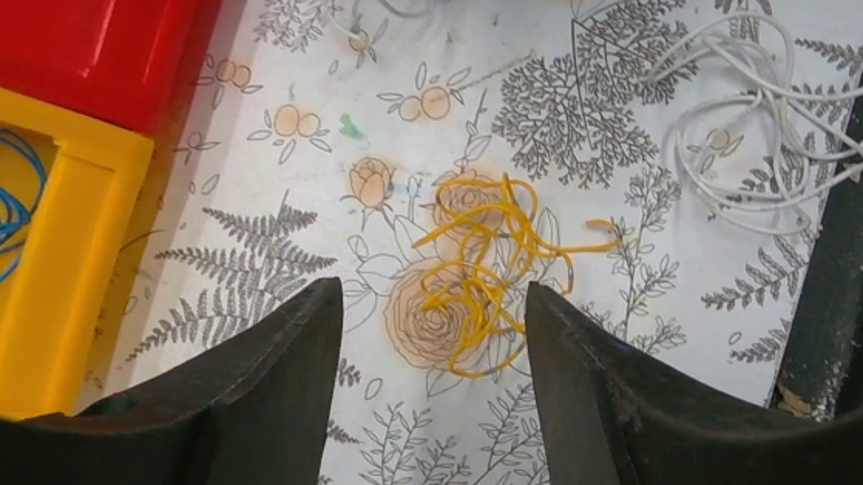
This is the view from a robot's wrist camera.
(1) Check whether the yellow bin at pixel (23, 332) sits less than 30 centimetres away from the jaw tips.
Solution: Yes.
